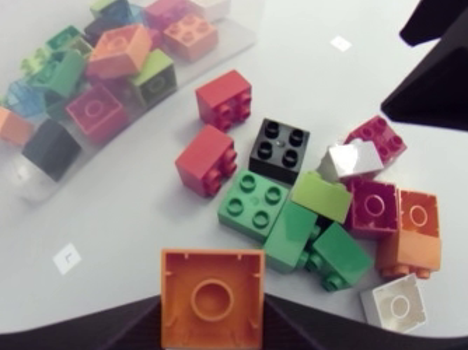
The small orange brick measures 1.2 in across.
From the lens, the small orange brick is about 3.9 in away.
